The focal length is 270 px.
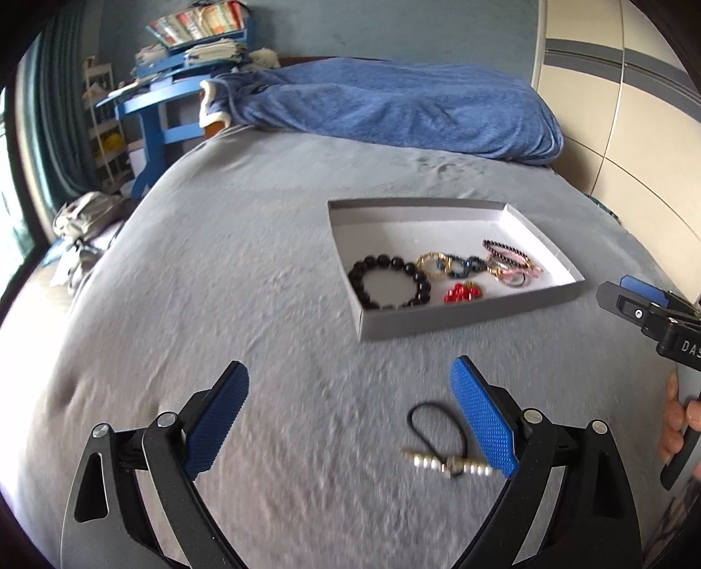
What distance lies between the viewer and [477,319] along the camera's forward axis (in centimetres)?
22.8

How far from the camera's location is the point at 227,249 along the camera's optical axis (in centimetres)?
29.4

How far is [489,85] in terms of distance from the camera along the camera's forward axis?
0.749m

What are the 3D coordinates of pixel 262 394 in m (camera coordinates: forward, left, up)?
(0.175, 0.063, -0.075)

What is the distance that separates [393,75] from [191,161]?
858 millimetres

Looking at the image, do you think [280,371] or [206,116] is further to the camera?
[206,116]

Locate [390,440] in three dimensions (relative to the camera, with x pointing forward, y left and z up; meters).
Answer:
(0.157, -0.026, -0.099)

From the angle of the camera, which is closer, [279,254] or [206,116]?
[279,254]

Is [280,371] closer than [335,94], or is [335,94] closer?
[280,371]

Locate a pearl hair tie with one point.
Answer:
(438, 442)

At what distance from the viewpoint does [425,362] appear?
20.3cm

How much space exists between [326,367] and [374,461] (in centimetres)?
7.9

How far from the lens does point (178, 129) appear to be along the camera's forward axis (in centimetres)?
121.9

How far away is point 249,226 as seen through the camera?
1.103ft

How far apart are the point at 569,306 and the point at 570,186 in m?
0.809

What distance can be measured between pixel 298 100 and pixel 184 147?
3.784 feet

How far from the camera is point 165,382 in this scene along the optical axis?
168 millimetres

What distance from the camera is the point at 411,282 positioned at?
0.882 ft
